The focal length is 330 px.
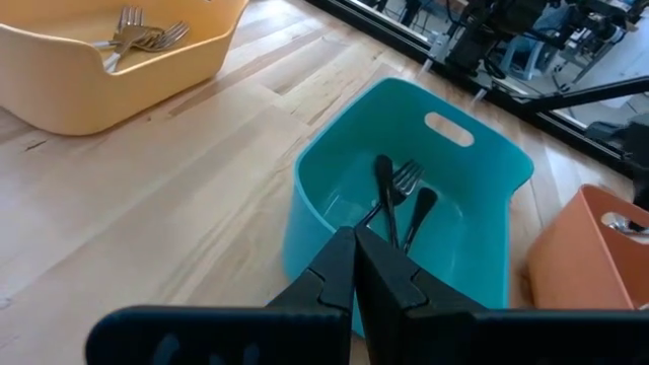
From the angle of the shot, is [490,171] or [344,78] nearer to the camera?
[490,171]

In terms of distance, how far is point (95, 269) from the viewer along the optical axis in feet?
0.56

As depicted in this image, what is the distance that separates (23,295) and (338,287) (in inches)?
6.68

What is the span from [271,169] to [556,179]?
41.2cm

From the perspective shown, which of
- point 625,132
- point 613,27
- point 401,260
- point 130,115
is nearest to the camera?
point 401,260

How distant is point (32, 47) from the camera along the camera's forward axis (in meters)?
0.16

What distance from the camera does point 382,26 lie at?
605 millimetres

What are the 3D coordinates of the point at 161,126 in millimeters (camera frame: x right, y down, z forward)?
(-130, -47, 258)

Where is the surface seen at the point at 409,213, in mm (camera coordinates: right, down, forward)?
(73, 24, 289)

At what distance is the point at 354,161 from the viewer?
0.31 meters

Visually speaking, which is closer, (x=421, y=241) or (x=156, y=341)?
(x=156, y=341)

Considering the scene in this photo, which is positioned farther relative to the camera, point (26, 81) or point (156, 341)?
point (26, 81)

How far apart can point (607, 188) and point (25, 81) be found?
0.69 m

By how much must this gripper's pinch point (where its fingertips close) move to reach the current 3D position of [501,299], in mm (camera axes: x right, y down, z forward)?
(89, 46, 76)

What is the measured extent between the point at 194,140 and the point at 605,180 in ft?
2.00

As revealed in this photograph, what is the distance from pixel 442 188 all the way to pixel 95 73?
0.29 meters

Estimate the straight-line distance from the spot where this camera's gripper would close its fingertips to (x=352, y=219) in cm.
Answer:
15.1

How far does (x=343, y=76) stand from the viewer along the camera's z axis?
44.2cm

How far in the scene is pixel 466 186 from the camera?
0.999 ft

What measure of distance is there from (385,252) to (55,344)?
0.16m

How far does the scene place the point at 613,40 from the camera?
1208 millimetres

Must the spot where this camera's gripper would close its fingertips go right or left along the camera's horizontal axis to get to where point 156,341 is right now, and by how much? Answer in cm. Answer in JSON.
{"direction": "left", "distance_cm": 2.8}

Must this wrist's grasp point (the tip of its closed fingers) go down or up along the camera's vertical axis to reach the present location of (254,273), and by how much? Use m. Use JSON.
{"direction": "down", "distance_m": 0.035}

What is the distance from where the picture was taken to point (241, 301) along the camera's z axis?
0.611 feet

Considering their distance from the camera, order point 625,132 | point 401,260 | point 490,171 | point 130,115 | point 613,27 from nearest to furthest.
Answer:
1. point 401,260
2. point 130,115
3. point 490,171
4. point 625,132
5. point 613,27

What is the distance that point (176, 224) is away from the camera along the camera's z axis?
0.670 feet

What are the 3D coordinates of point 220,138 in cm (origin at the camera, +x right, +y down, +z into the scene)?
(-8.8, -3.9, 27.3)
